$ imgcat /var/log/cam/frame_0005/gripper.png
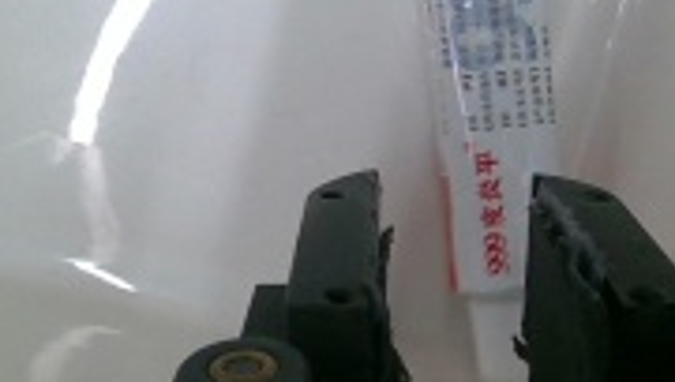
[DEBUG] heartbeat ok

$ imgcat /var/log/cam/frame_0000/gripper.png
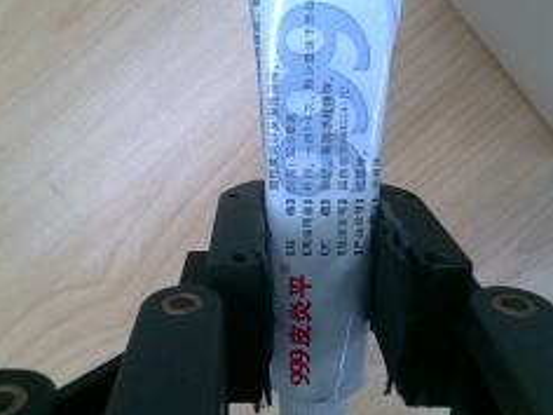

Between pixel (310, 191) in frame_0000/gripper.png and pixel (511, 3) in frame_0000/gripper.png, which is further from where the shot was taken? pixel (511, 3) in frame_0000/gripper.png
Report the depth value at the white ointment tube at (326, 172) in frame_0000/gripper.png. approximately 9.2 cm
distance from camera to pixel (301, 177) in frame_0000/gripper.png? approximately 9.2 cm
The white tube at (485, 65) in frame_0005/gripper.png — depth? approximately 15.6 cm
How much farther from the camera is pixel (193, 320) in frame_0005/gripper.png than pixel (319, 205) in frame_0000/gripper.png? 8.3 cm
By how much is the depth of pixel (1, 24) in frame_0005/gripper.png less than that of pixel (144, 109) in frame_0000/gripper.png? 7.8 cm
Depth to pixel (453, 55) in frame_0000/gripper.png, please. approximately 23.0 cm
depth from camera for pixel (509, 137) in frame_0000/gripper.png approximately 23.3 cm
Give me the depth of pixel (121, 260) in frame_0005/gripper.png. approximately 17.4 cm
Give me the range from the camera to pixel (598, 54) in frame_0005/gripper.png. approximately 16.2 cm
